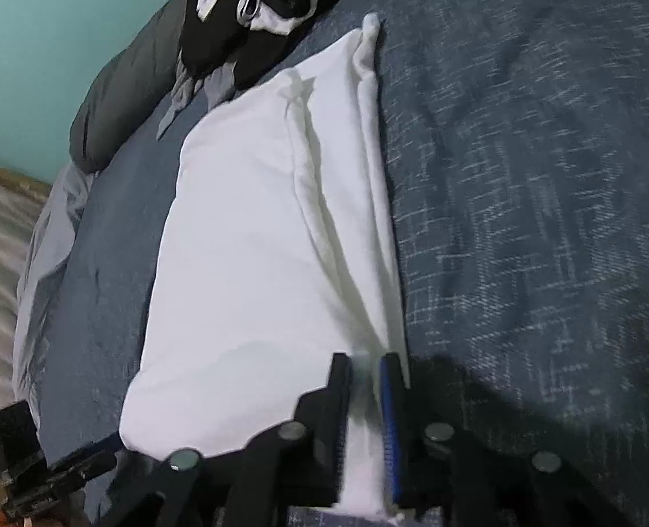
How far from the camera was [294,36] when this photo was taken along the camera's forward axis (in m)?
0.365

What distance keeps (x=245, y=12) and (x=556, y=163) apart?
48.3cm

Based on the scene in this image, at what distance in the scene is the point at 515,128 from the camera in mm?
148

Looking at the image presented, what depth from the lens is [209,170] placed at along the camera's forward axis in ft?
1.012

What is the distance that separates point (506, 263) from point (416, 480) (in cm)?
9.8

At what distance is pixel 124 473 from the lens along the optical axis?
0.312m

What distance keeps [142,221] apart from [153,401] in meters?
0.348

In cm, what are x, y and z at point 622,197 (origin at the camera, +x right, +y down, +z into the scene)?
(11.9, -2.9, 10.4)

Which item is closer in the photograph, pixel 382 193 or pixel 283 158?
pixel 382 193

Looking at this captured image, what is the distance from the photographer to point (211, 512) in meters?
0.066

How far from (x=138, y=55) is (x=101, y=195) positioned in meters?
0.445

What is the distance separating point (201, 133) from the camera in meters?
0.349

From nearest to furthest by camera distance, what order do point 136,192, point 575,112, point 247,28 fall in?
point 575,112 → point 247,28 → point 136,192

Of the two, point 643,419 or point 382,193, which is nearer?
point 643,419

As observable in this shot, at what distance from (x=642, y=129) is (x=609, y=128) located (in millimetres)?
17

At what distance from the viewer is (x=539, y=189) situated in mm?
131

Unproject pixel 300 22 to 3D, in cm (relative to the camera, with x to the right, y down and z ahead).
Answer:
(-4.0, -30.5, 37.3)

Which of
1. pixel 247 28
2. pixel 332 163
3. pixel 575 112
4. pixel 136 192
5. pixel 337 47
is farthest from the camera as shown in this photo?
pixel 136 192

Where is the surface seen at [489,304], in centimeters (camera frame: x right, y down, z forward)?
(6.6, 1.6, 13.1)

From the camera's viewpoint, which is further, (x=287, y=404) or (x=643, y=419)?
(x=287, y=404)

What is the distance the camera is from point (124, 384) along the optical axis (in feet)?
1.175

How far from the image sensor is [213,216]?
266 mm

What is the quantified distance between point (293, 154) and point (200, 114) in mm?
359
